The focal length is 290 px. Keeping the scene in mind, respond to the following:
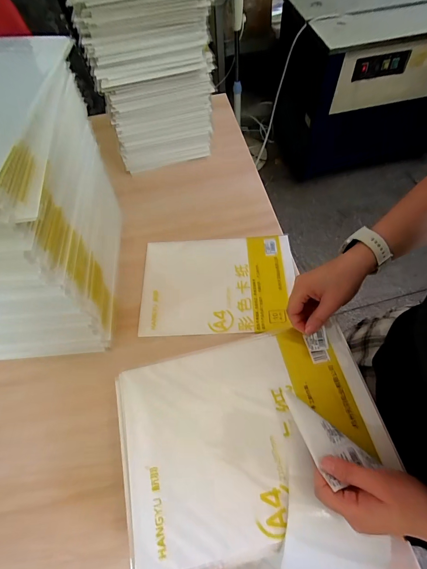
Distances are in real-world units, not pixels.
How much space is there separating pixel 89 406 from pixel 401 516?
0.43 meters

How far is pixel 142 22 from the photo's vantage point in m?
0.51

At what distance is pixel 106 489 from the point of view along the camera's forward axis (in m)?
0.42

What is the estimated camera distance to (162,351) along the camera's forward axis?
508 mm

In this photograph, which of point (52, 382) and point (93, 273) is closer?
point (93, 273)

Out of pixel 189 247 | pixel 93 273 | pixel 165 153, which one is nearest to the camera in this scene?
pixel 93 273

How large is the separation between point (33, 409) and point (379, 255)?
558mm

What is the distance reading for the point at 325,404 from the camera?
13.85 inches

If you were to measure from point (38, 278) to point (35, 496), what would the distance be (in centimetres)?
32.5

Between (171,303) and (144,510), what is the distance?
31.5 centimetres

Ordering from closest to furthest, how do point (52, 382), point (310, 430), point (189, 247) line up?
1. point (310, 430)
2. point (52, 382)
3. point (189, 247)

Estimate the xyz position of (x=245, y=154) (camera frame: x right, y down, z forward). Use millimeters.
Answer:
(83, -329, 747)

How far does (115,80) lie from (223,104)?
0.39 m

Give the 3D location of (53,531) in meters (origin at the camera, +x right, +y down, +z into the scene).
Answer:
(-0.220, 0.341, 0.404)

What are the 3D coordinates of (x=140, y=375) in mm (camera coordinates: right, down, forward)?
(-94, 119, 380)

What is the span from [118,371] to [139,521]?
230mm

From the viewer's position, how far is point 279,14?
5.563 ft

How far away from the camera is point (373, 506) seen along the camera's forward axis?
25.2 cm

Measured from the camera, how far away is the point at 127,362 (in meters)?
0.50

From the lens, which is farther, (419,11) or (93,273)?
(419,11)

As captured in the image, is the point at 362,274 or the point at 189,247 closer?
the point at 362,274

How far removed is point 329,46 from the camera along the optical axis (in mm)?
1125

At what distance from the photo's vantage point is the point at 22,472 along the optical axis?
43.4 cm
